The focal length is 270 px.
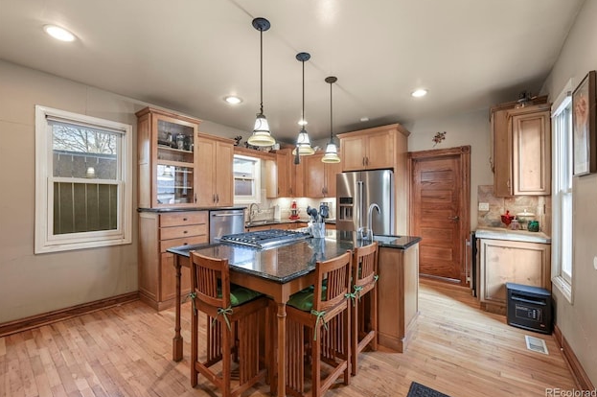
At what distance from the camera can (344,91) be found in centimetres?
323

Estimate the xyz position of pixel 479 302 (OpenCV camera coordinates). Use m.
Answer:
(2.18, 1.25, 3.20)

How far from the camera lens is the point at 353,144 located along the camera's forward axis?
14.4ft

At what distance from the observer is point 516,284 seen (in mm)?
2877

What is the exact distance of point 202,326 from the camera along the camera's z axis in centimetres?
280

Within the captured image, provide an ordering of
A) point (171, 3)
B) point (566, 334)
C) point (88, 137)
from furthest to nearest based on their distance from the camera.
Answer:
point (88, 137) > point (566, 334) > point (171, 3)

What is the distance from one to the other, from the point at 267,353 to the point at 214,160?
116 inches

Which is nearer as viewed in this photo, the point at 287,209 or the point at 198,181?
the point at 198,181

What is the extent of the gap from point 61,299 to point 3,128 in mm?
1830

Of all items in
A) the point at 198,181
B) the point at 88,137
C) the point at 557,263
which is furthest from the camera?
the point at 198,181

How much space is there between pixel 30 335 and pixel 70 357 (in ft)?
2.52

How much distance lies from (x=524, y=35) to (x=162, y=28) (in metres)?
2.83

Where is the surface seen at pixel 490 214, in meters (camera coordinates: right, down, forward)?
(2.71, 0.22, 3.75)

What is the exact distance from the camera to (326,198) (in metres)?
5.25

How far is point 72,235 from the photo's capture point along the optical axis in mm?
3062

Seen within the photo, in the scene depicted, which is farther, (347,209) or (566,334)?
(347,209)

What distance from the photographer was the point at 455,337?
2.54 metres

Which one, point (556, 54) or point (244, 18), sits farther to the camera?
point (556, 54)

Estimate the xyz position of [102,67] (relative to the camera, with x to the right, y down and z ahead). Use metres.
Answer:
(-1.95, -1.30, 2.67)

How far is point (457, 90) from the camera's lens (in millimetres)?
3164

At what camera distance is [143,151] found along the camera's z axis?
343cm

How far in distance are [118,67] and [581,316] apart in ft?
14.5

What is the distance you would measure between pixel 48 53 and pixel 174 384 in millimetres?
3020
